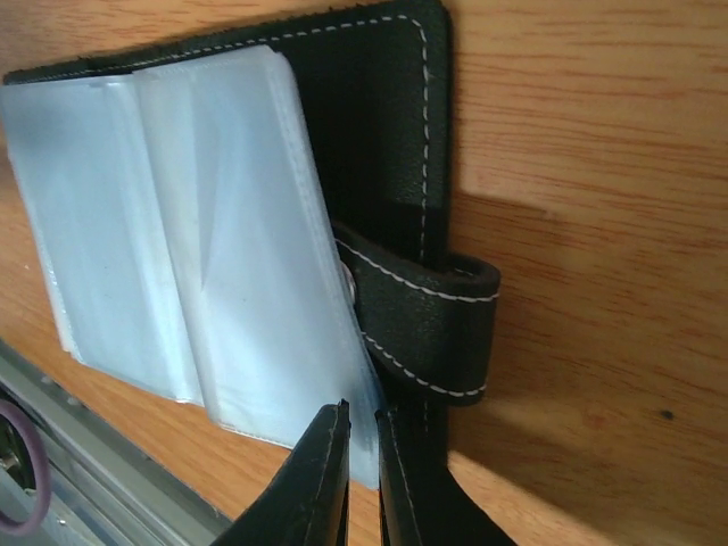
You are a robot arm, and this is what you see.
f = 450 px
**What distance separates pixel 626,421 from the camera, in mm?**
73

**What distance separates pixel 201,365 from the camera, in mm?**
124

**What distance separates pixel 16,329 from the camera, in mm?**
233

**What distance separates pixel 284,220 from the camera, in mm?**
84

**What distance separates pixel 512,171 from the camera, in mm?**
70

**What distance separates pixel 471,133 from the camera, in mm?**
72

